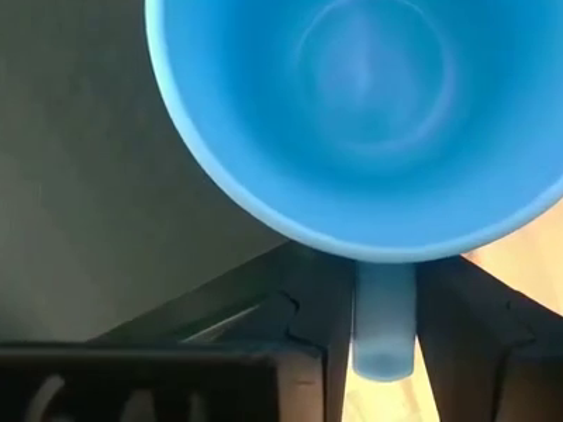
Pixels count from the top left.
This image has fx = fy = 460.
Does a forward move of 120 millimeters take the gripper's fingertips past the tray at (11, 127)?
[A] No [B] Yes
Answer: B
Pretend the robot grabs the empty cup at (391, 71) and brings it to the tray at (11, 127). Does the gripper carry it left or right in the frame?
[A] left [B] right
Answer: A
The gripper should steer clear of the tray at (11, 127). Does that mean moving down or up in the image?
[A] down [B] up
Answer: A
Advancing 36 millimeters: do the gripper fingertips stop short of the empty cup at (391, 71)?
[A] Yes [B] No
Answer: A
